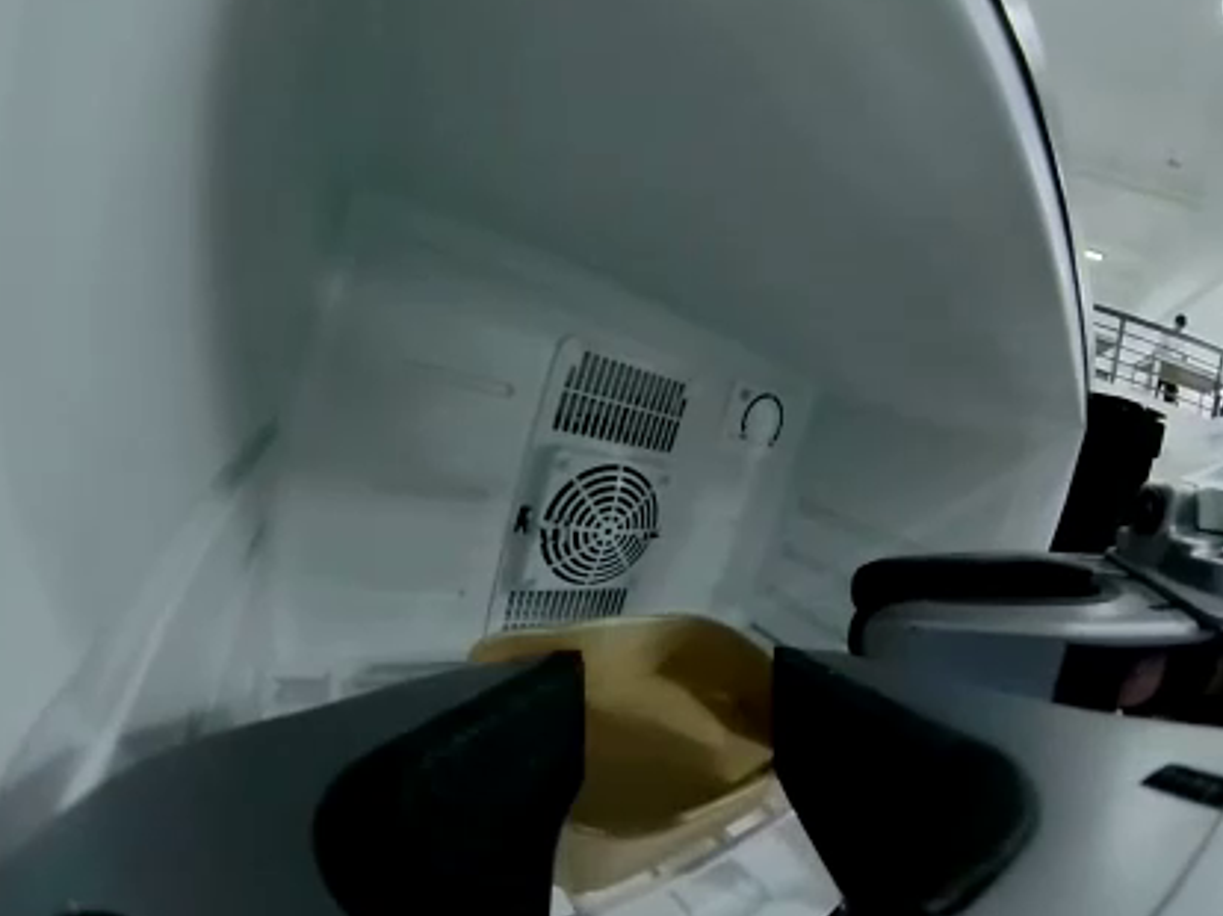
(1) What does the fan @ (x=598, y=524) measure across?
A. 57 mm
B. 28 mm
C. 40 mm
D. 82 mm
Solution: D.
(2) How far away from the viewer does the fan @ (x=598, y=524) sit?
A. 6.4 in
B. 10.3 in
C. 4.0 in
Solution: B.
